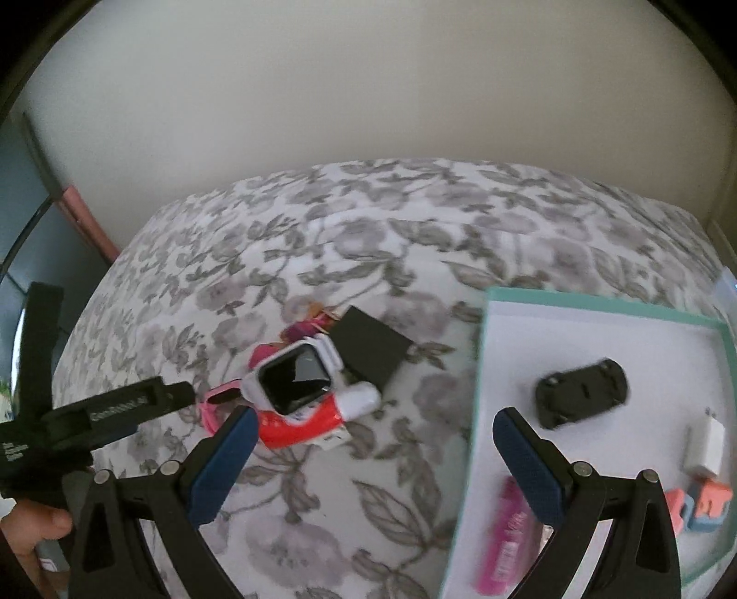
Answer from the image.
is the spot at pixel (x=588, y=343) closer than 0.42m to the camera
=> Yes.
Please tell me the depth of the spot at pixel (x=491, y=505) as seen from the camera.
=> Approximately 0.135m.
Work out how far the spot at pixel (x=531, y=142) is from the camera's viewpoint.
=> About 0.311m from the camera.
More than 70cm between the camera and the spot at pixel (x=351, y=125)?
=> No.
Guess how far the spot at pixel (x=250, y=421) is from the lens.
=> 0.095m or so.
